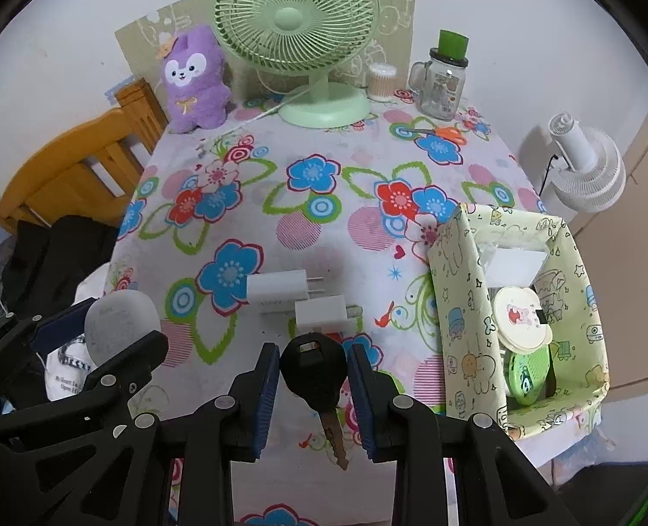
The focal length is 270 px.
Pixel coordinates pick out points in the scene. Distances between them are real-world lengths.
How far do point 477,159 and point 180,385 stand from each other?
0.55 m

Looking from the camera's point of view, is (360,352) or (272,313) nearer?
(360,352)

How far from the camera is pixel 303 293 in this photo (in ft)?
0.78

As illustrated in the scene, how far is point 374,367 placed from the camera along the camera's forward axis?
0.794ft

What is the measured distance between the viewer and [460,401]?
179 mm

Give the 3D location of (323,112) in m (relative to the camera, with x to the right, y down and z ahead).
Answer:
(0.002, -0.267, 0.418)

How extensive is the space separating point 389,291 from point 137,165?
0.72 m

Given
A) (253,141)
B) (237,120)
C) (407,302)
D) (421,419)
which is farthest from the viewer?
(237,120)

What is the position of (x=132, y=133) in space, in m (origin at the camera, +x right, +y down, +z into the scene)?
(-0.474, -0.342, 0.488)

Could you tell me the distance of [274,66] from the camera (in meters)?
0.30

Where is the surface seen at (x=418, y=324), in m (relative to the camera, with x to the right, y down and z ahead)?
(0.099, 0.063, 0.261)

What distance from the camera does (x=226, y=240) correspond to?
0.32m

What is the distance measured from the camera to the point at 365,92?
1.605 ft

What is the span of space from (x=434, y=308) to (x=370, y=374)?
204 millimetres

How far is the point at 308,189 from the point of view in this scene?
0.35 m

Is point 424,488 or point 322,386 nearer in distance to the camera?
point 424,488

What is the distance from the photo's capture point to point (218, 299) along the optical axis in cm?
28.2

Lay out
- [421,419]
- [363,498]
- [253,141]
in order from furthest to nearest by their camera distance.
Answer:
1. [253,141]
2. [363,498]
3. [421,419]

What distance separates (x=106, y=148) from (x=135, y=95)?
0.19 meters

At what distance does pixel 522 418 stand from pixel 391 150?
39.4 centimetres

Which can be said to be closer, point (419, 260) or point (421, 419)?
point (421, 419)

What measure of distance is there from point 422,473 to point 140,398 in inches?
12.42

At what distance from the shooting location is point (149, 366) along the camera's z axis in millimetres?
100
